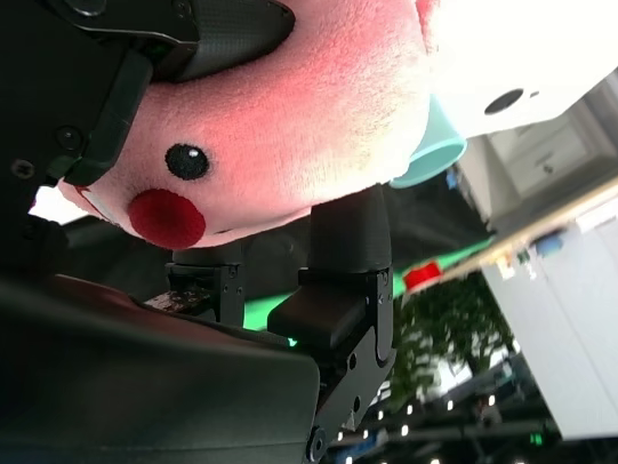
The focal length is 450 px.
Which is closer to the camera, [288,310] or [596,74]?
[288,310]

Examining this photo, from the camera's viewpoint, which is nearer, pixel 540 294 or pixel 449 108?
pixel 449 108

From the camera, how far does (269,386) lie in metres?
0.077

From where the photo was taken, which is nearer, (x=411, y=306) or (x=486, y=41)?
(x=486, y=41)

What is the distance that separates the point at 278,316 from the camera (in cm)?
11.3

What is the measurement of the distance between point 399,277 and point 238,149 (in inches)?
38.11

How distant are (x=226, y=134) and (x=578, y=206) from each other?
1950 millimetres

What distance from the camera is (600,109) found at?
1603 mm

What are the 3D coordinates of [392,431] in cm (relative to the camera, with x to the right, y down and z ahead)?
(104.4, 249.6, 551.0)

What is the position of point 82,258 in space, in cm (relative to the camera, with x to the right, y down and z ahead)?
(-39.9, 4.8, 81.2)

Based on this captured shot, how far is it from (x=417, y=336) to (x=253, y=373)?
467.2 cm

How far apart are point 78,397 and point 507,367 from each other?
17.086 feet

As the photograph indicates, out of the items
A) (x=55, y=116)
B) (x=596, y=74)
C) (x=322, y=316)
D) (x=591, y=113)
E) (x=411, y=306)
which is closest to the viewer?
(x=55, y=116)

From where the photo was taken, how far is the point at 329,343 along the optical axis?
10.9cm

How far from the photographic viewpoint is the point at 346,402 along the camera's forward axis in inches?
4.39

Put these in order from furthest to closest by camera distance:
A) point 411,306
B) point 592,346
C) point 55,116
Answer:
point 411,306 > point 592,346 > point 55,116

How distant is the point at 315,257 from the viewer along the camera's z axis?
0.419 feet

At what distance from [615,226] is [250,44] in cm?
220.7

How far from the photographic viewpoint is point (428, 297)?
451.8cm

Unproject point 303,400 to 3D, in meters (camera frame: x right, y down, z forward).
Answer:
(-0.001, 0.032, 0.084)

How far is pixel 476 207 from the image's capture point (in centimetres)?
110.8

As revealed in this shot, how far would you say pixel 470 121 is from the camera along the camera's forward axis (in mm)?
610

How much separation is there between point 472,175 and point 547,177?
12.56 inches
